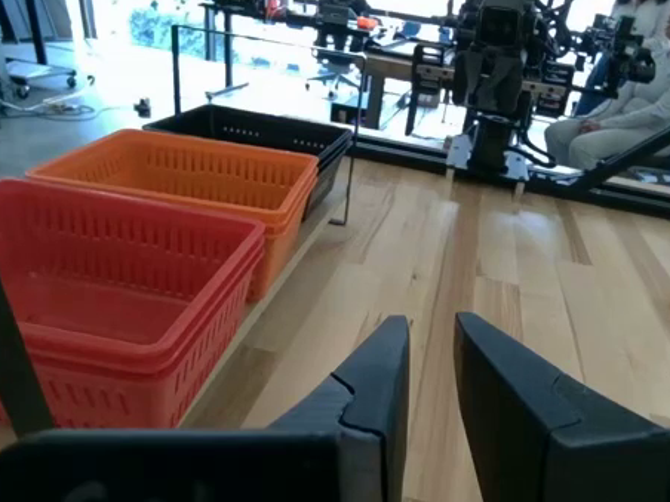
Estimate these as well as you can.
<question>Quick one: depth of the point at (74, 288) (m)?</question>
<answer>0.309 m</answer>
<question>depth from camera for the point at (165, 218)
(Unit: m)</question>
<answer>0.282 m</answer>
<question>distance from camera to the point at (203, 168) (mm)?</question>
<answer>380 mm</answer>
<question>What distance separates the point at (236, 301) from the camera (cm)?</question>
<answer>26.0 cm</answer>
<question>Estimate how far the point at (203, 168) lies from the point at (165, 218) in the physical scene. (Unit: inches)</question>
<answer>4.3 in</answer>
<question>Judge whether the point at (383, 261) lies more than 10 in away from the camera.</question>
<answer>Yes</answer>
